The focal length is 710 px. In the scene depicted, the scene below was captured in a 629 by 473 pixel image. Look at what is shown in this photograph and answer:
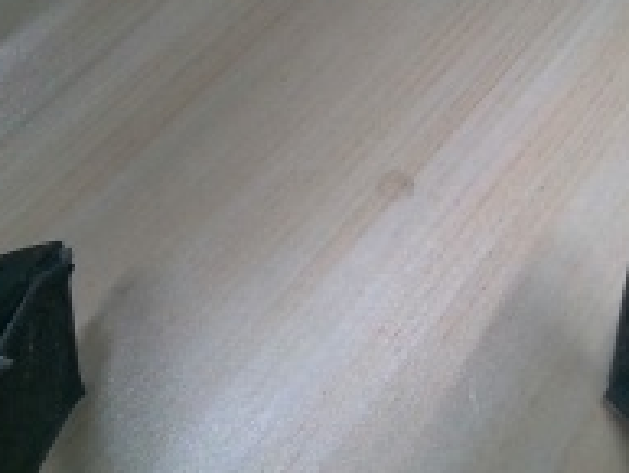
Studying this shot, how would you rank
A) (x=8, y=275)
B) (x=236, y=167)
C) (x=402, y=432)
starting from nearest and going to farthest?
(x=8, y=275) → (x=402, y=432) → (x=236, y=167)

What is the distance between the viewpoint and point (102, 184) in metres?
0.118

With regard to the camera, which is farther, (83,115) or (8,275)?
(83,115)

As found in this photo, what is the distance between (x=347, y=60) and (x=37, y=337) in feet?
0.261

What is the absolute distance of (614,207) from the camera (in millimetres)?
120

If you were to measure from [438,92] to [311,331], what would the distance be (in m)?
0.052

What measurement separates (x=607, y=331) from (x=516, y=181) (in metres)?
0.029

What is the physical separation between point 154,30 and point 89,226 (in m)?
0.044

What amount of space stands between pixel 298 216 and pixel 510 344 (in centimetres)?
3.8

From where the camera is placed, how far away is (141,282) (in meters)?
0.109

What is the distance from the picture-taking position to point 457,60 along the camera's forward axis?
134mm

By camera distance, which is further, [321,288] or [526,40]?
[526,40]

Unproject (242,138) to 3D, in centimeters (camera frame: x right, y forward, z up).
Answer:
(-1.3, 12.3, 1.7)

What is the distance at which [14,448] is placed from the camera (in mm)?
73

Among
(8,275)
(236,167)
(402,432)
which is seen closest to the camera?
(8,275)

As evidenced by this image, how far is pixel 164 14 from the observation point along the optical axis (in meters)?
0.137

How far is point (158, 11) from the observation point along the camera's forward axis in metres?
0.137

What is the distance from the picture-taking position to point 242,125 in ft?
0.409

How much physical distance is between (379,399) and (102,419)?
1.56 inches

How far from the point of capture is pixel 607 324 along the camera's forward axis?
11.0cm

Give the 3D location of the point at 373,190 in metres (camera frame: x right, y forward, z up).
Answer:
(0.010, 0.119, 0.008)

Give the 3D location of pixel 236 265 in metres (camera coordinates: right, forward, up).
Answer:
(-0.012, 0.112, -0.005)

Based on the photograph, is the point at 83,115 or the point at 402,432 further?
the point at 83,115
